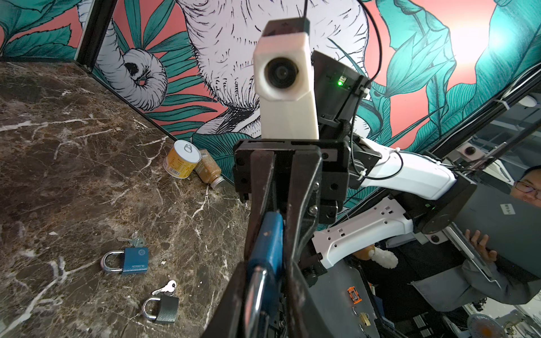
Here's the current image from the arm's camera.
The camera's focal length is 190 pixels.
Say the depth of the blue padlock at (268, 243). Measure in millimetres. Tell me briefly.
Answer:
Estimated at 91 millimeters.
Say the depth of pixel (155, 267). Measure in millimetres. Tell me briefly.
Answer:
Estimated at 330 millimeters.
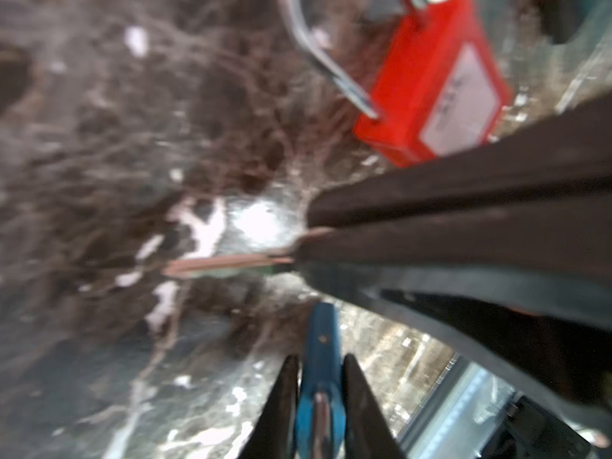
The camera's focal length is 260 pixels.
Say the depth of pixel (90, 404). Measure in millimetres. Tell me briefly.
Answer:
Estimated at 75 millimeters.
Say the depth of pixel (129, 392). Measure in millimetres. Tell me briefly.
Answer:
Estimated at 79 millimeters.
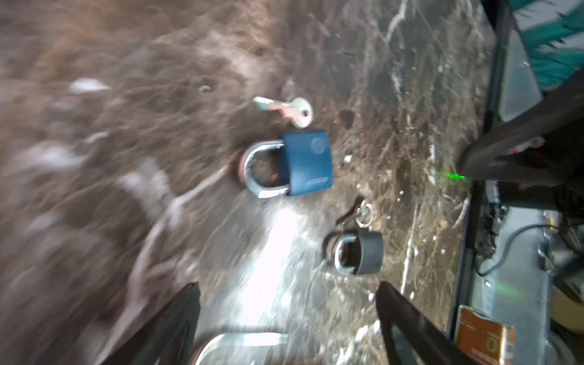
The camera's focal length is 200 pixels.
Say the depth of the dark grey padlock at (363, 252). Measure in millimetres. Tell me briefly.
Answer:
Estimated at 156 millimeters.
Say the depth of the blue padlock at (308, 164). Measure in millimetres. Tell me briefly.
Answer:
Estimated at 129 millimeters.
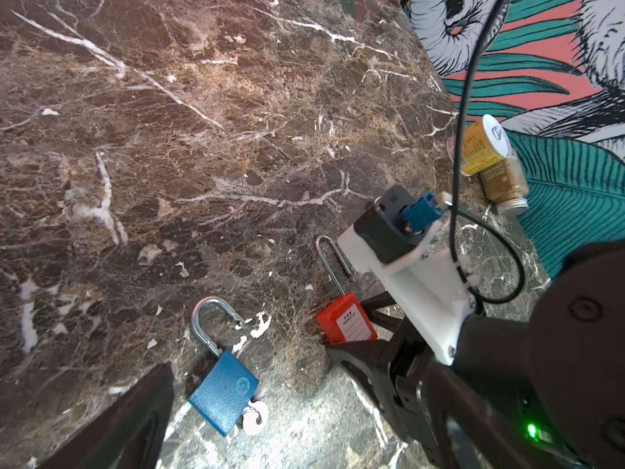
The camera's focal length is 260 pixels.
Say the depth of pixel (87, 91). Measure in millimetres. Tell me briefly.
Answer:
Estimated at 196 millimeters.
Say the depth of the silver key at (254, 419). Measure in millimetres. Tell me briefly.
Answer:
Estimated at 190 millimeters.
